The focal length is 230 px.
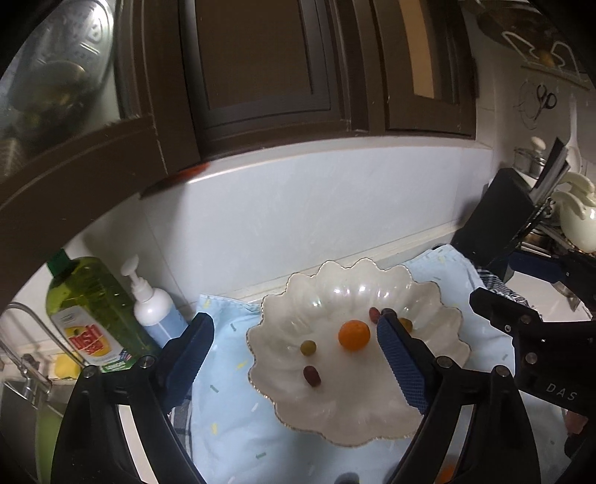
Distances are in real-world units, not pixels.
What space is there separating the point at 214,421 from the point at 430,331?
32.2 cm

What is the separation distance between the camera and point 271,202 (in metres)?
0.300

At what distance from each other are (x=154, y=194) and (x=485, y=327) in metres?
0.540

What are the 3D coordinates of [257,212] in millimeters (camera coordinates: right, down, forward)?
(-50, -54, 300)

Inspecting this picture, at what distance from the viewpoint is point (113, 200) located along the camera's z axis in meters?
0.149

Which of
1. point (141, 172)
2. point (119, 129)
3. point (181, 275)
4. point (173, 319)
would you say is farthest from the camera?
point (181, 275)

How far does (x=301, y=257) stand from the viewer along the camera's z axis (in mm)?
365

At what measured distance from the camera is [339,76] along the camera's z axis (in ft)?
1.127

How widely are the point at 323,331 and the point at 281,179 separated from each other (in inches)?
9.00

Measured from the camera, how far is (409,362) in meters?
0.075

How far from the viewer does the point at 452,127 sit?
39.7cm

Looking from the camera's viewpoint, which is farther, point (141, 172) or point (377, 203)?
point (377, 203)

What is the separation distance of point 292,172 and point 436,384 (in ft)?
0.911

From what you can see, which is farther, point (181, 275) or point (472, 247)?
point (472, 247)

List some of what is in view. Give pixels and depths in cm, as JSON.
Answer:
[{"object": "green grape", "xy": [307, 348], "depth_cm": 29.7}, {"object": "dark red grape", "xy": [311, 375], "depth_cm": 26.3}, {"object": "pale blue cloth", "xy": [230, 417], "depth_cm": 23.3}]

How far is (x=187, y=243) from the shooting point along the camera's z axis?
28.8cm

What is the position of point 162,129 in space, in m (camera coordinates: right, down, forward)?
(-0.139, -0.129, 0.184)

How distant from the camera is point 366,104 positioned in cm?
33.0
